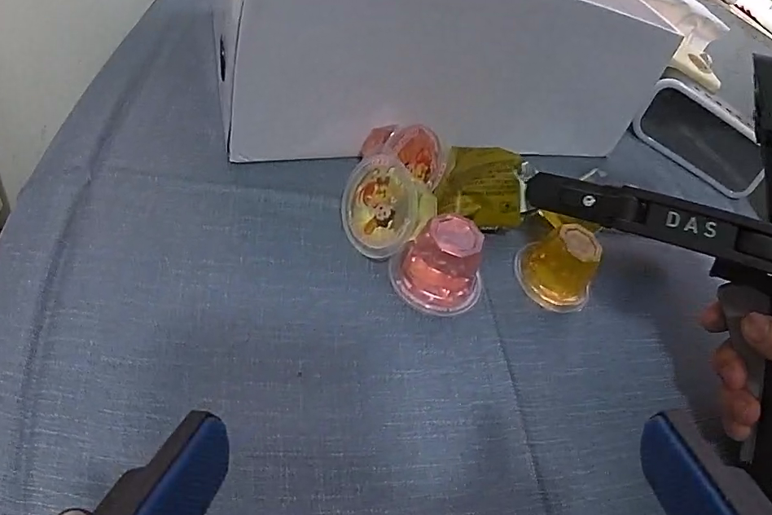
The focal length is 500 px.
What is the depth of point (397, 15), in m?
0.214
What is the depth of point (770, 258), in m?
0.168
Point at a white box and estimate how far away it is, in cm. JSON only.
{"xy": [373, 8], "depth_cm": 20.6}
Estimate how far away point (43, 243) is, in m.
0.178
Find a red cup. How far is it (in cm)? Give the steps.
Pixel: (436, 273)
Edges: (411, 304), (481, 233)
Span in pixels = √((481 - 411)² + (304 - 233)²) = 100 px
Real span ≈ 4.5 cm
Depth = focal length × real span / span in pixels = 500 × 4.5 / 100 = 22.5 cm
